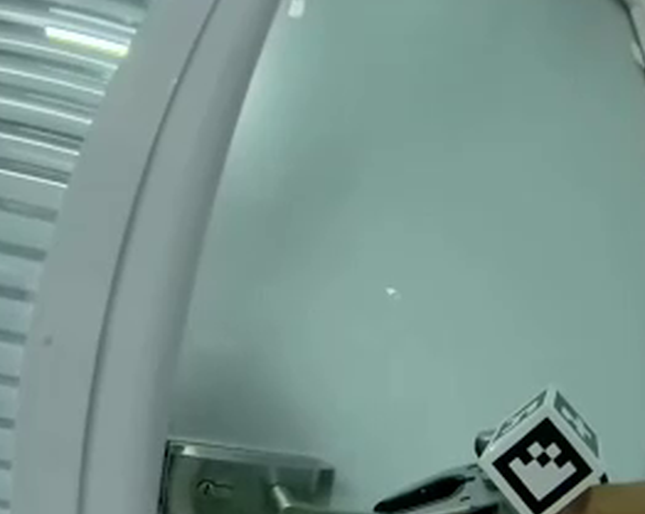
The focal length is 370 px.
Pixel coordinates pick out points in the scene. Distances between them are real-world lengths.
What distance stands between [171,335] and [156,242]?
47 mm

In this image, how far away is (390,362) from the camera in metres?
0.296

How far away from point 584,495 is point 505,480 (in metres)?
0.072

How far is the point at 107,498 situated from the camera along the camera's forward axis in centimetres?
13.8

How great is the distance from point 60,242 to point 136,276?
0.040m

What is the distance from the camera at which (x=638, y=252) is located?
550mm

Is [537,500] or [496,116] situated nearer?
[537,500]

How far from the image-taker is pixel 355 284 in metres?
0.298

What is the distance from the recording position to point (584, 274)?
1.448 ft

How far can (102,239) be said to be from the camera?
16.5 cm

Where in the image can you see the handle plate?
(247, 480)

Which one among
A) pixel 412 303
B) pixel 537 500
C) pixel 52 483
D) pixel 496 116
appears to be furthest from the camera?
pixel 496 116

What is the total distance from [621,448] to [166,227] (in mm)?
697

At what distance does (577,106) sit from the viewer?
0.524m

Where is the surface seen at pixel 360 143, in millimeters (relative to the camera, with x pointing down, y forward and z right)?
(-100, 331, 33)

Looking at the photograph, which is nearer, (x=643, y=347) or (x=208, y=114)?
(x=208, y=114)

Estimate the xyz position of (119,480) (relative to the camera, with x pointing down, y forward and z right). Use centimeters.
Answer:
(10.2, 14.3, -10.0)

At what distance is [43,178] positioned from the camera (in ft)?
0.532
